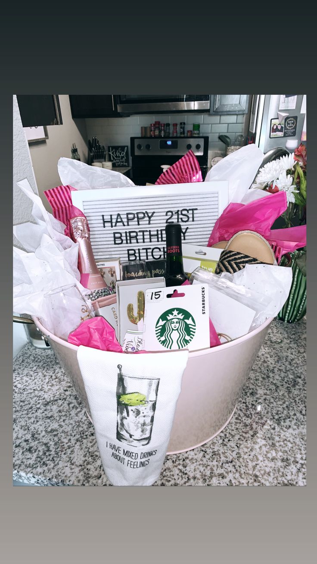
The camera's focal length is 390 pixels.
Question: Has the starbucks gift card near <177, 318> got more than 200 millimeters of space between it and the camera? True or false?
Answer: true

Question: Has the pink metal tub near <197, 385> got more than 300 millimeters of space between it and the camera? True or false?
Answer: true

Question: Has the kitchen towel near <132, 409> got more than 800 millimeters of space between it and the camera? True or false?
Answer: false

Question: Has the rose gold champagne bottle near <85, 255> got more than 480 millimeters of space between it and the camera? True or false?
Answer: true

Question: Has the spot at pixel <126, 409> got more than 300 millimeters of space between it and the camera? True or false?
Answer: true

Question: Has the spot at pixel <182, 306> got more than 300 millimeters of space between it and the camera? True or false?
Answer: true

